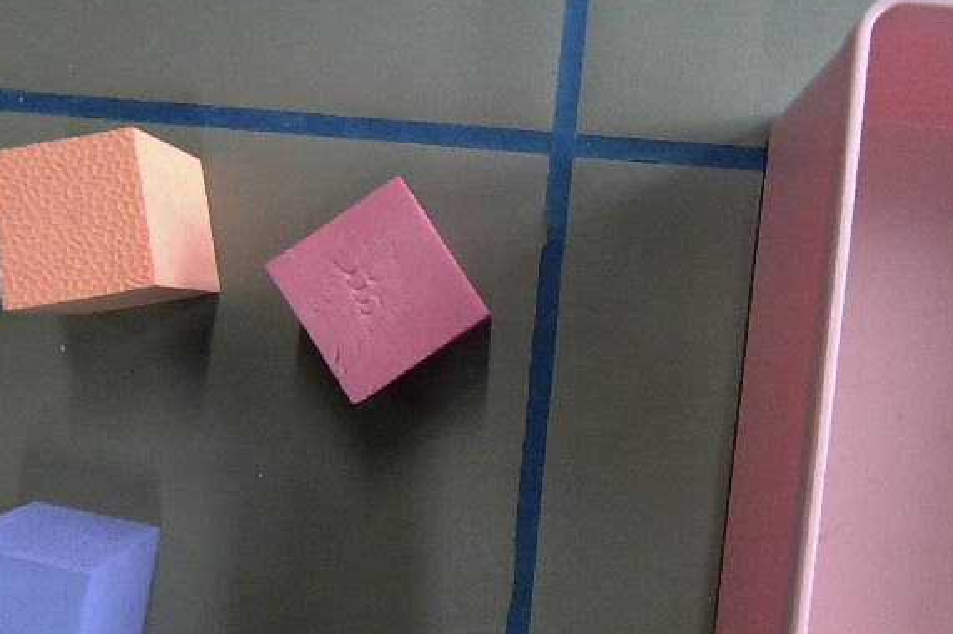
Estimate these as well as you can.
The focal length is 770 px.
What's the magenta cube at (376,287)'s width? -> 2.3 inches
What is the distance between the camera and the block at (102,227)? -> Its depth is about 11.2 inches.
